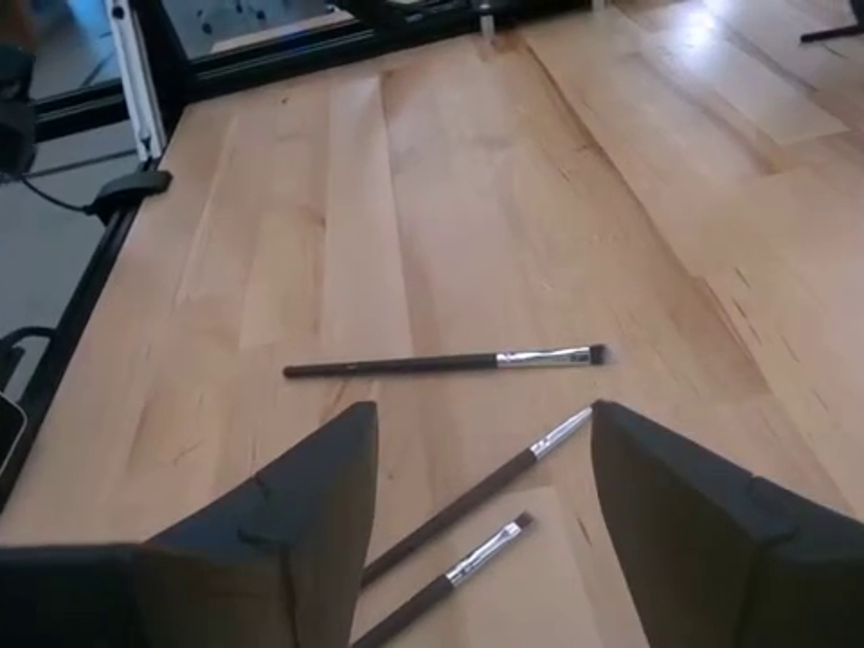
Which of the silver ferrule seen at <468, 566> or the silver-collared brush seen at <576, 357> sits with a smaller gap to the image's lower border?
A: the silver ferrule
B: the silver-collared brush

A: the silver ferrule

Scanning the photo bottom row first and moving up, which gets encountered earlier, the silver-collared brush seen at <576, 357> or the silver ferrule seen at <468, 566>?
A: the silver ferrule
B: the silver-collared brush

A: the silver ferrule

